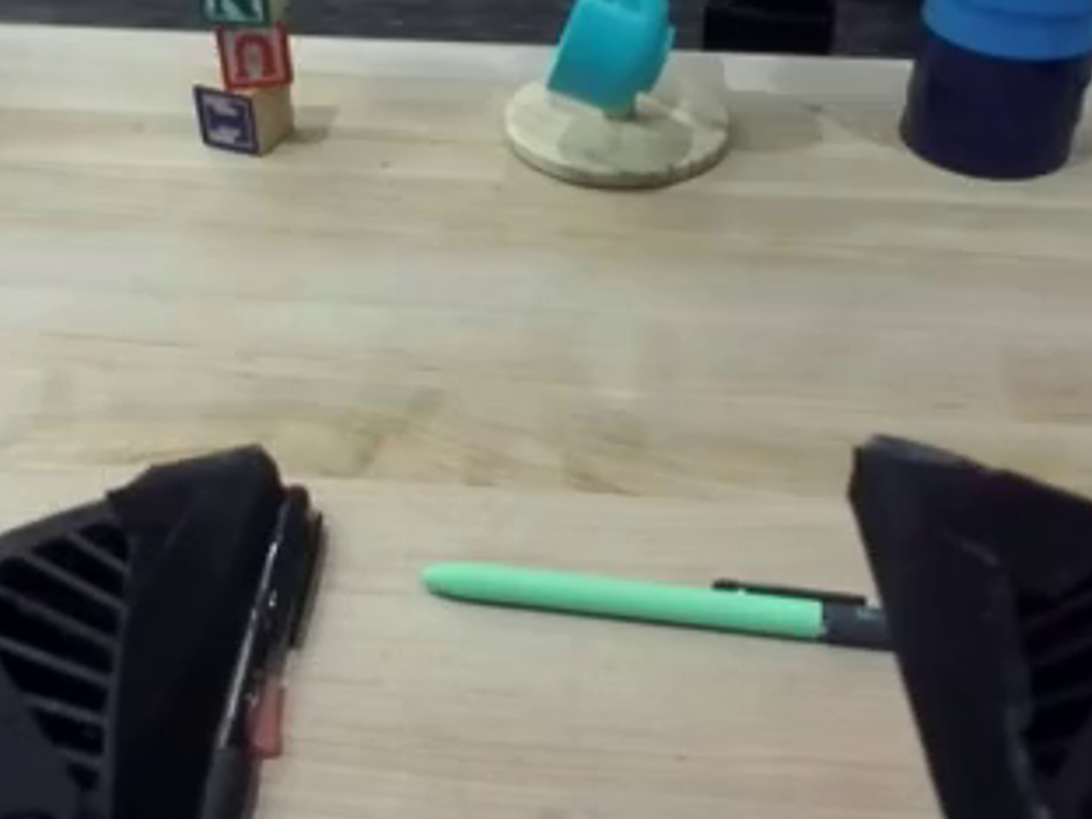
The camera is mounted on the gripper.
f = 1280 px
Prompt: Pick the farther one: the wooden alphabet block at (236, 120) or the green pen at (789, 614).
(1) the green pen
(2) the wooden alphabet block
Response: (2) the wooden alphabet block

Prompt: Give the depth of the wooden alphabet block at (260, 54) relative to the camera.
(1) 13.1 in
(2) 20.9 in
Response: (2) 20.9 in

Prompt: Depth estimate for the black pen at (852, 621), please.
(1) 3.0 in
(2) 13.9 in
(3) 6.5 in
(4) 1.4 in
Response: (2) 13.9 in

